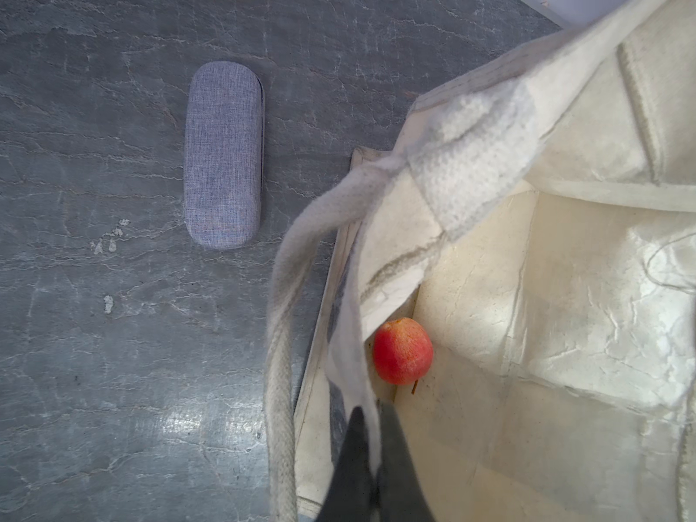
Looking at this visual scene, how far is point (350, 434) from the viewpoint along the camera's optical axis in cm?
7.9

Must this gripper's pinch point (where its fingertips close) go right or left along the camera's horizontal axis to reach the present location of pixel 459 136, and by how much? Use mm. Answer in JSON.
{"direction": "right", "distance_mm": 23}

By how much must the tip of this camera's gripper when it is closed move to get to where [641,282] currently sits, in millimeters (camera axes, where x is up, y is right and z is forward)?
(36, 203, 100)

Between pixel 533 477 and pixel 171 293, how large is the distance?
352mm

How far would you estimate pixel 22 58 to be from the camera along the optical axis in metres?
0.259

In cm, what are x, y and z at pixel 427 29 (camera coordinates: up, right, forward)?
(27.3, 10.2, 35.9)

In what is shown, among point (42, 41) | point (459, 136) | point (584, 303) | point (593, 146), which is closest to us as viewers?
point (459, 136)

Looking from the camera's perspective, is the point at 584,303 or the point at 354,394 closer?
the point at 354,394

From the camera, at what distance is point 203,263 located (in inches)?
11.44

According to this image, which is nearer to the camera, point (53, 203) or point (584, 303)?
point (584, 303)

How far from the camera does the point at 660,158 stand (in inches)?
4.56

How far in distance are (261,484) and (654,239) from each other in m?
0.385

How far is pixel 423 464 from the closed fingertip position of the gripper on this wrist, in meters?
0.245

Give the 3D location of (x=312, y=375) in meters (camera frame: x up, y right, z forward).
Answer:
(-0.111, -0.035, 0.310)

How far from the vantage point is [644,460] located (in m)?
0.207

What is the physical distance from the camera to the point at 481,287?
12.05 inches

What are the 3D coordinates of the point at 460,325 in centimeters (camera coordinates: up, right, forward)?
(-6.5, 12.4, 31.3)

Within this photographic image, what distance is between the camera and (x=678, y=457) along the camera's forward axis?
197 mm

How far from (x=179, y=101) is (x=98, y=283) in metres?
0.171

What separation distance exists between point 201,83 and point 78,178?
130 mm

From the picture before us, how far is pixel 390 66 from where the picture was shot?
1.133 feet

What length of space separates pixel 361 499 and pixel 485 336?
0.281m

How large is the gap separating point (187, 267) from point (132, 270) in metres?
0.043

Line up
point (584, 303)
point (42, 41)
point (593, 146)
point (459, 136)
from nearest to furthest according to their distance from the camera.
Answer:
point (459, 136) → point (593, 146) → point (584, 303) → point (42, 41)

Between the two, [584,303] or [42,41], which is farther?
[42,41]

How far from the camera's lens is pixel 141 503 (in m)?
0.276

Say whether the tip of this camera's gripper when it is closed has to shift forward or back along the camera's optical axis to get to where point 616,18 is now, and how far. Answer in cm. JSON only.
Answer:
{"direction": "back", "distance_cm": 2.0}
